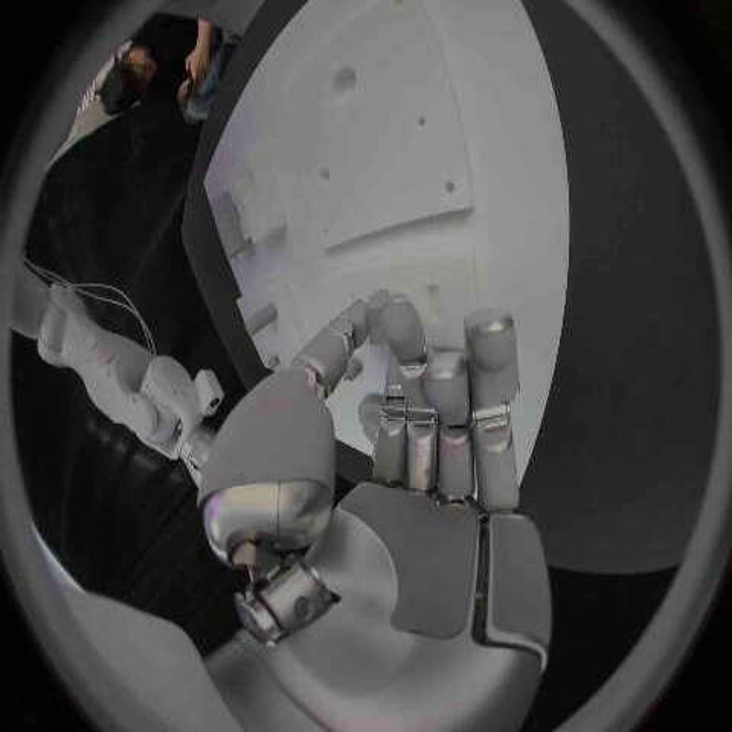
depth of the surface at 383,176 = 96 millimetres.
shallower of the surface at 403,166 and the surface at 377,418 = The surface at 403,166.
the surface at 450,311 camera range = 114 millimetres.
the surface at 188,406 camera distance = 242 millimetres.
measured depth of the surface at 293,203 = 144 millimetres.
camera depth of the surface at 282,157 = 123 millimetres.
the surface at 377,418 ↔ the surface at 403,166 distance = 166 millimetres.
